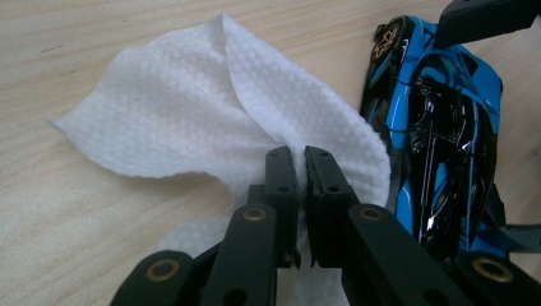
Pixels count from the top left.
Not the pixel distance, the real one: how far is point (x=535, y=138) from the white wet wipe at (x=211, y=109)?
8.6 in
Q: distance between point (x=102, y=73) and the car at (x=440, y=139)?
5.1 in
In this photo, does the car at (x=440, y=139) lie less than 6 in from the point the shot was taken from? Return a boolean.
true
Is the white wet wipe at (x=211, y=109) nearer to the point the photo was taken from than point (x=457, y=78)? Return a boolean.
true
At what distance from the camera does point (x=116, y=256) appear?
3.6 in
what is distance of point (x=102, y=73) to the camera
3.9 in
